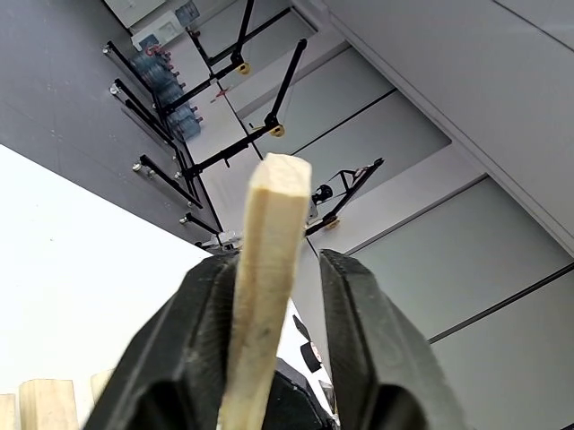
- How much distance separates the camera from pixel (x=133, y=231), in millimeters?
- 500 mm
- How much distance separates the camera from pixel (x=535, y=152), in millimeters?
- 1725 mm
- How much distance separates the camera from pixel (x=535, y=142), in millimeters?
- 1688 mm
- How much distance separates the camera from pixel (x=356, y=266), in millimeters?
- 81 mm
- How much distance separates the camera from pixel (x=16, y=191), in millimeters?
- 329 mm
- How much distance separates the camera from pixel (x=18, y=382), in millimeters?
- 233 mm
